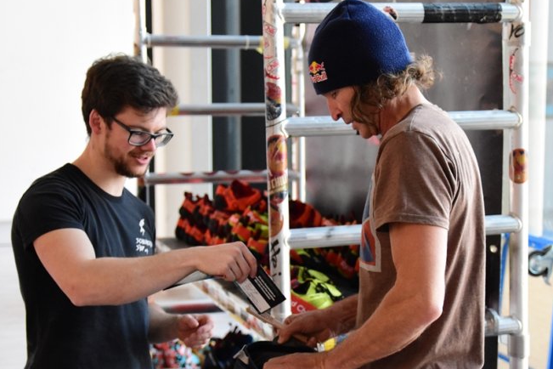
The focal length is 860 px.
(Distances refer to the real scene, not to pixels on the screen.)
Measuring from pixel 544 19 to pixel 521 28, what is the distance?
1.03m

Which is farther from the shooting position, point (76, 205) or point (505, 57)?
point (505, 57)

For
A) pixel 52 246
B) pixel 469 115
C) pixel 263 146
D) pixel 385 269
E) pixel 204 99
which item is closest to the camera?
pixel 385 269

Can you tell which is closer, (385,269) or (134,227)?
(385,269)

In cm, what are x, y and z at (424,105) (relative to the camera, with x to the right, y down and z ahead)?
(27, -14, 158)

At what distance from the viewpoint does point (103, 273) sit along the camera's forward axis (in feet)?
6.05

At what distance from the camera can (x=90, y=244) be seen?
1921mm

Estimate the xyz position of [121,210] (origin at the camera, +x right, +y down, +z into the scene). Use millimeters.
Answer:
(-379, 64, 2145)

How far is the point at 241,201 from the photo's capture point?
384cm

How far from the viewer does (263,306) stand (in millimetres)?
1863

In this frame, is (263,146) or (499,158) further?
(263,146)

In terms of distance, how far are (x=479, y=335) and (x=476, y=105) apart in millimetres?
1034

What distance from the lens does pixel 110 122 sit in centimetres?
207

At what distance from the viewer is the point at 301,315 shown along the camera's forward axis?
188cm

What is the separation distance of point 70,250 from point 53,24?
30.7ft

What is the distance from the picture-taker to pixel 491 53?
8.10ft

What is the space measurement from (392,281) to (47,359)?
904mm

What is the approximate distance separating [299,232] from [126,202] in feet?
1.45

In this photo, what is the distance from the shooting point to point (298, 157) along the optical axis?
4307 mm

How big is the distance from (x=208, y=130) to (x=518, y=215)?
5.84 m

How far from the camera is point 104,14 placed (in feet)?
35.8

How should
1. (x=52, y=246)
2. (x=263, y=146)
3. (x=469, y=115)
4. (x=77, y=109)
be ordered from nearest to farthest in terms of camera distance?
(x=52, y=246), (x=469, y=115), (x=263, y=146), (x=77, y=109)

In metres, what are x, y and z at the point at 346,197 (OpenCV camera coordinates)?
(0.30, 0.06, 3.71)
